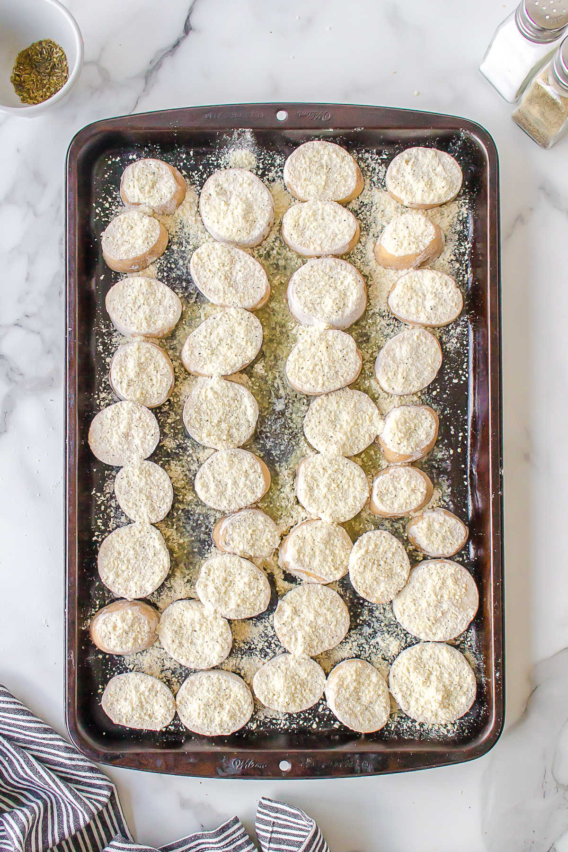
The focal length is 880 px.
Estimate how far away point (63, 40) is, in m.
0.585
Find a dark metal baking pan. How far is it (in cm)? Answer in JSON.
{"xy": [459, 406], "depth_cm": 58.6}
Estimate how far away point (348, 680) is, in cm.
56.5
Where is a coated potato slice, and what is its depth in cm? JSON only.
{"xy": [133, 241], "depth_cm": 56.3}
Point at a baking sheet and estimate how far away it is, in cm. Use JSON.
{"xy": [282, 437], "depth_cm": 58.4}
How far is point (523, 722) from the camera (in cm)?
60.8
